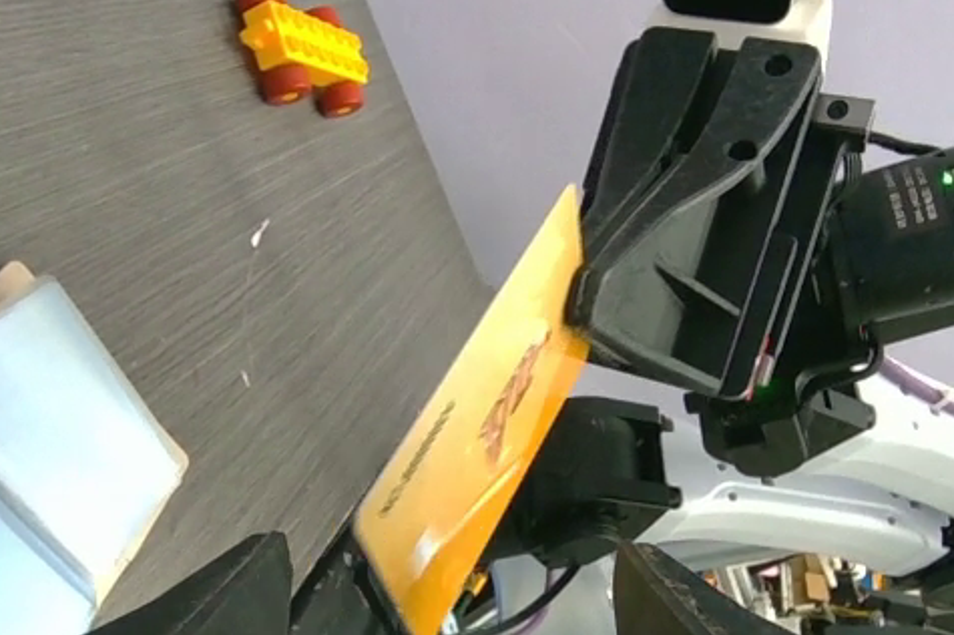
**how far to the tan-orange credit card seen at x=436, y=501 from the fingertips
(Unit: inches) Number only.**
0.6

